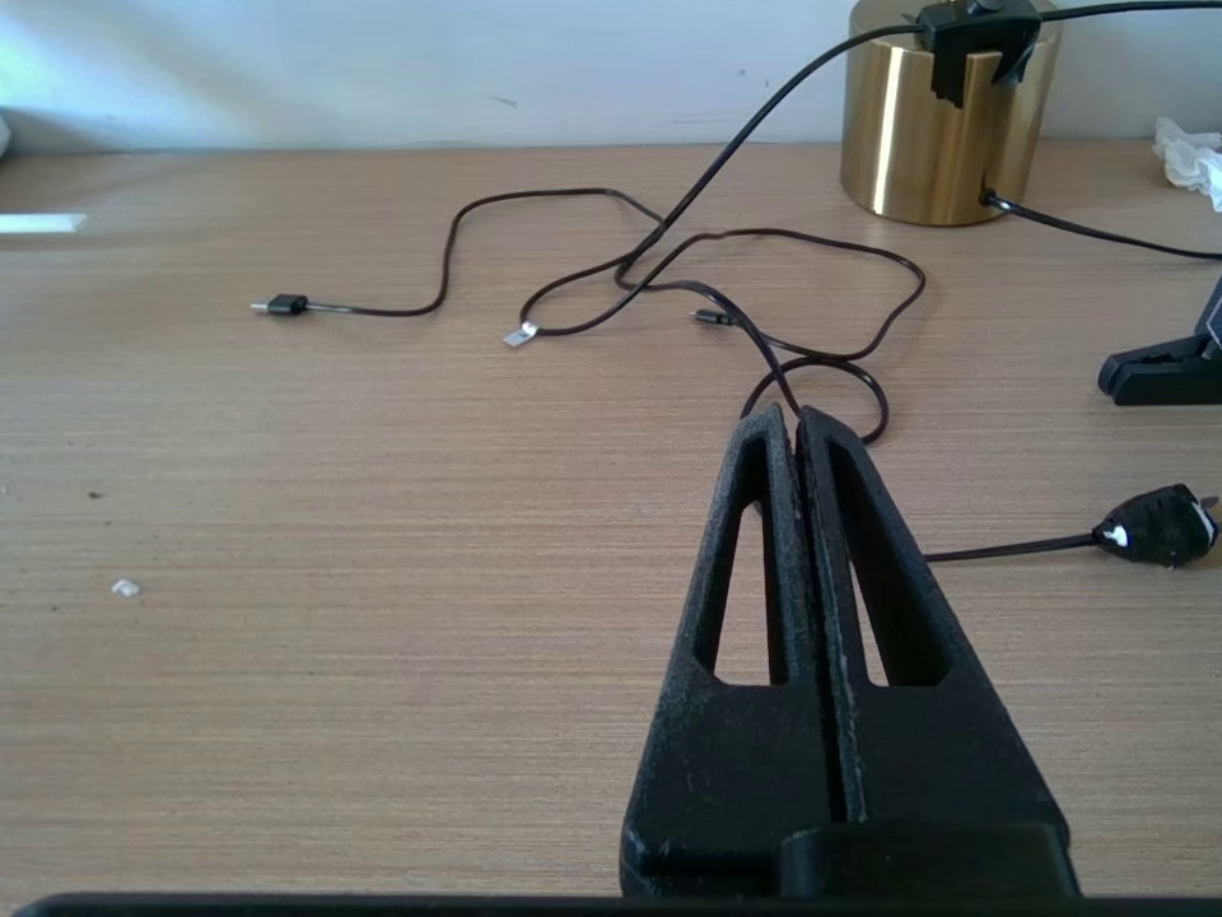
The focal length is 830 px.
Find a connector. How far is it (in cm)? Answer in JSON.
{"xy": [287, 303], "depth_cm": 46.7}
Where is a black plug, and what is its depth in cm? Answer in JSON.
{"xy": [1157, 530], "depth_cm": 34.4}
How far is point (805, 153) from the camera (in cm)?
59.0
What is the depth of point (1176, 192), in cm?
54.1
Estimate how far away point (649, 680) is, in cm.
31.3
